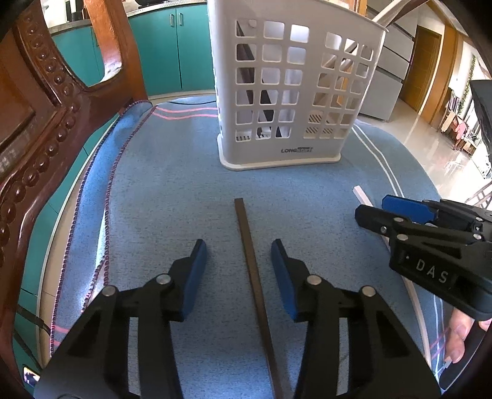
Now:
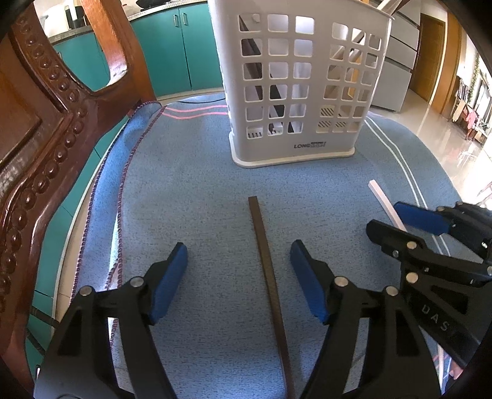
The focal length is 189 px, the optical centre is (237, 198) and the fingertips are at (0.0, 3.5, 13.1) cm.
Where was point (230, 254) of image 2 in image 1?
[215, 254]
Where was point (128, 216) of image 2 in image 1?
[115, 214]
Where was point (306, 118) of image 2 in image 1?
[294, 124]
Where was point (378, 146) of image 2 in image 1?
[364, 153]
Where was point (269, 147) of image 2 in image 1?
[257, 151]
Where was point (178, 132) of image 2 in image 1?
[167, 132]
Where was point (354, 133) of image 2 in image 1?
[341, 140]
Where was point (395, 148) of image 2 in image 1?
[380, 155]
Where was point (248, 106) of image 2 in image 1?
[238, 109]
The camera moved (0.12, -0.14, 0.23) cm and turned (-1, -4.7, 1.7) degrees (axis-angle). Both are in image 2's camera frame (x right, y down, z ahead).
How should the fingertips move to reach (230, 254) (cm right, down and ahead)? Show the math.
Match in image 1: (215, 254)
Lens distortion: small
Without the rotation = (215, 254) rotated by (1, 4.7, -1.7) degrees = (232, 251)
Shift in y = 251 - 254 = -3 px, too small to triangulate
Estimated depth: about 12.1 cm
Right of the camera = (x - centre x) * depth / focal length = (230 - 237) * 12.1 / 189 = -0.4 cm
Down from the camera = (y - centre y) * depth / focal length = (254 - 198) * 12.1 / 189 = 3.6 cm
From the fingertips = (right, down, depth) - fingertips = (-0.4, 3.6, 12.1) - (0.0, 3.5, 13.1) = (-0.4, 0.1, -1.0) cm
Is that point where the fingertips would close? yes
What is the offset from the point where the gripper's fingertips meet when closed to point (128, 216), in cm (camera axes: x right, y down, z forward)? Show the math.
Match in image 1: (115, 214)
Lens distortion: too large to triangulate
Estimated depth: about 12.9 cm
Right of the camera: about -8.5 cm
Down from the camera: about 1.4 cm
From the fingertips = (right, down, depth) - fingertips = (-8.5, 1.4, 12.9) - (0.0, 3.5, 13.1) = (-8.5, -2.1, -0.2) cm
Is that point where the fingertips would close? no
